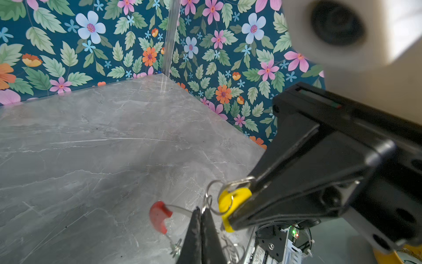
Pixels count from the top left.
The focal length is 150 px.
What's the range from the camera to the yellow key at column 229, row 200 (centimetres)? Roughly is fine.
9 centimeters
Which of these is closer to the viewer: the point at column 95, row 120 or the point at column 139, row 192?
The point at column 139, row 192
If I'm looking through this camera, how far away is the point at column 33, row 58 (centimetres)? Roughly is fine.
42 centimeters
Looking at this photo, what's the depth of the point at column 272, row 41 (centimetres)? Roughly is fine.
53 centimeters
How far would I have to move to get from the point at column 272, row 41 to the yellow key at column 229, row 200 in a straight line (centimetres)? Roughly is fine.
60 centimeters
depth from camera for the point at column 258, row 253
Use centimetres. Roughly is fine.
36 centimeters
